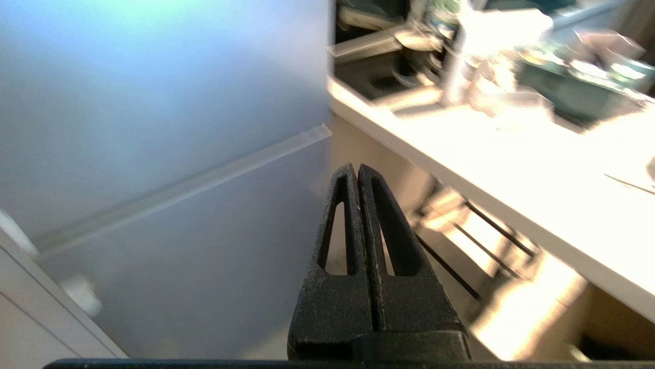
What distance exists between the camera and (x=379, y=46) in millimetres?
1008

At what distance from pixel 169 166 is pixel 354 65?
575 millimetres

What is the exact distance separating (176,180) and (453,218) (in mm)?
1351

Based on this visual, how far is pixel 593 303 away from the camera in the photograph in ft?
3.403

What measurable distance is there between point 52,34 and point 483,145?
0.704 meters

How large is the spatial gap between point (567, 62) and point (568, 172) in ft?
0.960

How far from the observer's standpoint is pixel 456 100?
0.772 metres

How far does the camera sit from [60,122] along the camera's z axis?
1.505 feet

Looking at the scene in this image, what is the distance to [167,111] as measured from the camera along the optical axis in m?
0.543

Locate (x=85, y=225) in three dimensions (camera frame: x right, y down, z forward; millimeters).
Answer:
(-412, 72, 563)

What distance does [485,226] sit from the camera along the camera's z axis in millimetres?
1596

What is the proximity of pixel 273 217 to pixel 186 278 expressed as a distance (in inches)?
9.67

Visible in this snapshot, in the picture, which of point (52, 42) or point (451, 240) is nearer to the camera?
point (52, 42)

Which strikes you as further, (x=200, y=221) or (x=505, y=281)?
(x=505, y=281)

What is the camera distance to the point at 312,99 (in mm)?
719

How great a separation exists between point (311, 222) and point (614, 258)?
66.9 cm

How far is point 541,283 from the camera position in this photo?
136.1 cm

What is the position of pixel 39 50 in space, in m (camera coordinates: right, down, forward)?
(-0.353, -0.161, 0.406)

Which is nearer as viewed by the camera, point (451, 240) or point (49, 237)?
point (49, 237)

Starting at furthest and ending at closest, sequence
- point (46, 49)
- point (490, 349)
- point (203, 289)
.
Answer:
point (490, 349)
point (203, 289)
point (46, 49)

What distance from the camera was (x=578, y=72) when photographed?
2.320ft

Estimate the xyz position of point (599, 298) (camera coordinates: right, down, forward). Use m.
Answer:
(0.840, 0.356, 1.016)

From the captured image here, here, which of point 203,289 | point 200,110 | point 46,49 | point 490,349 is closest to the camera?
point 46,49
